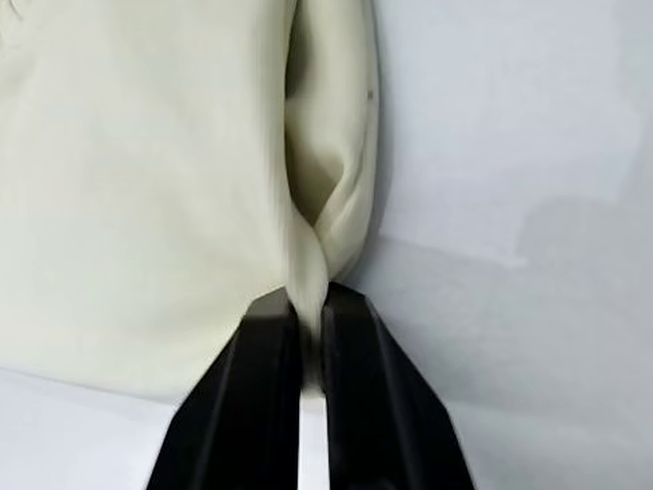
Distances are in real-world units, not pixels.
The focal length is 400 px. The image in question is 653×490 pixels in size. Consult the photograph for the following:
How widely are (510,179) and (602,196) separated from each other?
0.02 meters

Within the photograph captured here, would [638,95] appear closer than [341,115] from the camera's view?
Yes

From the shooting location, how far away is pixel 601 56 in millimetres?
76

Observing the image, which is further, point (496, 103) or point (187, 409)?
point (496, 103)

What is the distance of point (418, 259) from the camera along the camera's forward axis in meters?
0.09

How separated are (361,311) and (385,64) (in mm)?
57

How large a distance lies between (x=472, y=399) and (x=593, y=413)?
0.02 metres

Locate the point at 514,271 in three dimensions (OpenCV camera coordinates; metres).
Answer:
(0.038, 0.005, 0.079)

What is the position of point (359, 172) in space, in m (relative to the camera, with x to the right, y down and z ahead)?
(0.008, -0.016, 0.092)

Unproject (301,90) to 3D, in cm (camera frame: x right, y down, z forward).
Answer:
(-0.6, -3.5, 9.7)

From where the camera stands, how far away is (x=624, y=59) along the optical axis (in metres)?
0.07

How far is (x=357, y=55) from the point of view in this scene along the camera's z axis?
97 mm

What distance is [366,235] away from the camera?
0.09m

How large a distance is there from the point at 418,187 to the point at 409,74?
25mm

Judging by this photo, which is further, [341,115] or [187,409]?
[341,115]

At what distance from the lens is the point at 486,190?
84 mm

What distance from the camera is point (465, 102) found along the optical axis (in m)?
0.09

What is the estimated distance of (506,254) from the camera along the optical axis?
0.08 m

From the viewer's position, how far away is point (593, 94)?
0.08 m

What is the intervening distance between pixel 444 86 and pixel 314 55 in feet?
0.10

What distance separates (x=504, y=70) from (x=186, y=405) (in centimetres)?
8.7
